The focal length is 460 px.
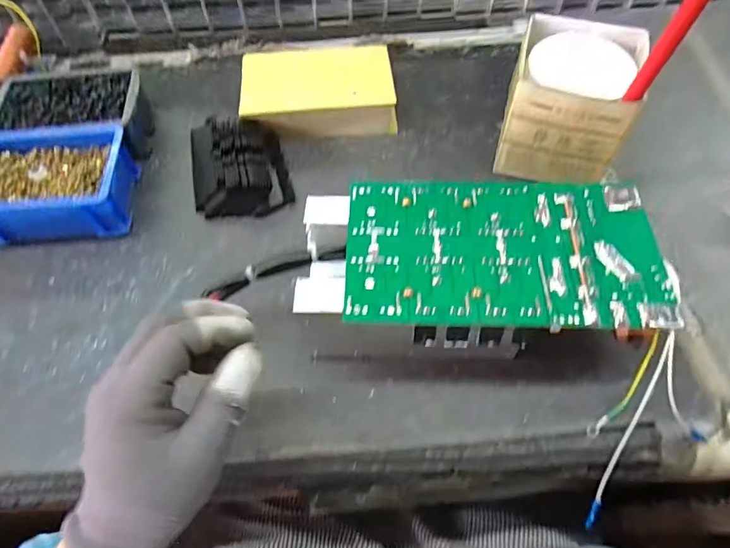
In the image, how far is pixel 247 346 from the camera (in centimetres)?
25.6

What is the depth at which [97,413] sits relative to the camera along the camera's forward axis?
22.8cm

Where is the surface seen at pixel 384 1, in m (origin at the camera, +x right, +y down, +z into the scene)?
(0.028, -0.377, 0.641)

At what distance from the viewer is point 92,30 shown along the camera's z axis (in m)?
0.627

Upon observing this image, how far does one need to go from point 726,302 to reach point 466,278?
25.3cm

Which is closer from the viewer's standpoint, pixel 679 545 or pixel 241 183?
pixel 241 183

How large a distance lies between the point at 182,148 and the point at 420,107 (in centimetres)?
28.0

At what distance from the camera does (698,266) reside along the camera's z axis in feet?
1.375

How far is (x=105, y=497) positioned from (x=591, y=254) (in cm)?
33.5

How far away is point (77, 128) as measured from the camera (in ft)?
1.585

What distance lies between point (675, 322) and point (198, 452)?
30.4cm

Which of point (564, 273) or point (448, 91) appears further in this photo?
point (448, 91)

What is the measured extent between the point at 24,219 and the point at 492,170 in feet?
1.532

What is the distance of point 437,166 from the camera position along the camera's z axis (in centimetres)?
50.4

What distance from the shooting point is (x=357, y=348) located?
15.27 inches

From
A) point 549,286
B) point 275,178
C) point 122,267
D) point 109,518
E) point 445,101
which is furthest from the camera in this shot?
point 445,101

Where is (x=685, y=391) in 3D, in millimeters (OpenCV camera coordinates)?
(246, 90, 356)

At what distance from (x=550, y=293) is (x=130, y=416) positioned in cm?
26.4

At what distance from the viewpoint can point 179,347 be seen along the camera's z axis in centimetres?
23.9

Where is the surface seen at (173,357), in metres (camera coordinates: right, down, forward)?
(-0.098, 0.042, 0.236)

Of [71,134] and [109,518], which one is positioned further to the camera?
[71,134]

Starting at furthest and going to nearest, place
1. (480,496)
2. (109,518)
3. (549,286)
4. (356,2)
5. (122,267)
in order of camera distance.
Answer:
(356,2) → (122,267) → (480,496) → (549,286) → (109,518)

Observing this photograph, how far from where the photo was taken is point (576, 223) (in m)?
0.351
